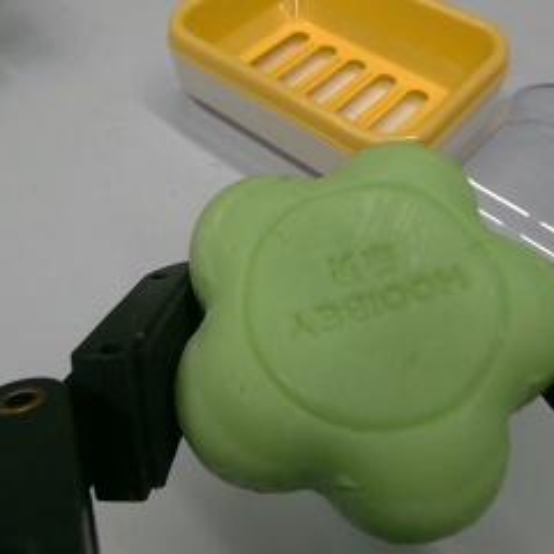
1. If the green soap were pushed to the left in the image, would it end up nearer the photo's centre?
yes
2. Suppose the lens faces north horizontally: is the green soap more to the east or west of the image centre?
east
